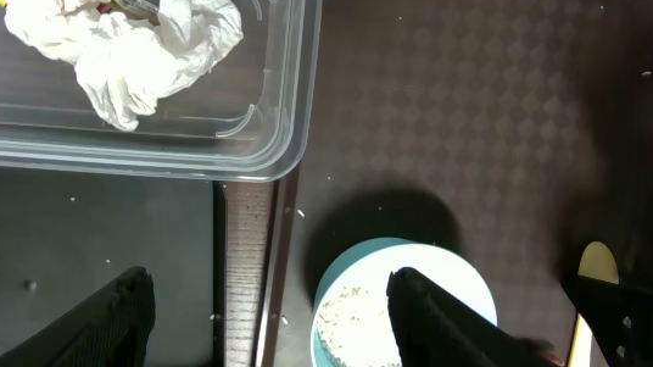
Query: How much should the claw move across and up or down to aim at the small light blue bowl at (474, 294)? No need to be exact.
Result: Right: 5 in and down: 5 in.
Query: Please report the up or down distance, in the wrist camera image, between the gripper's pointing line and the white tissue. No need to be exact.
Result: Up: 1 in.
Query: can u tell if the white tissue is left or right of gripper
Result: Left.
Query: Along the approach direction, how far must the gripper still advance to reach the white tissue? No need to be exact.
Result: 5 in.
Query: Please estimate how far the small light blue bowl lies ahead of the gripper tips along its pointing axis. No need to be exact.
Result: 4 in.
